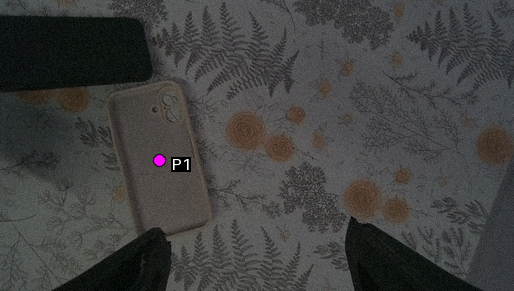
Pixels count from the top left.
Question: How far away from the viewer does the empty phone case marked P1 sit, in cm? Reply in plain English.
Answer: I'd estimate 26.2 centimeters.

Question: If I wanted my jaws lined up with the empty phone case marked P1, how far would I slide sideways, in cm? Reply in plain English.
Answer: About 10.6 centimeters to the left.

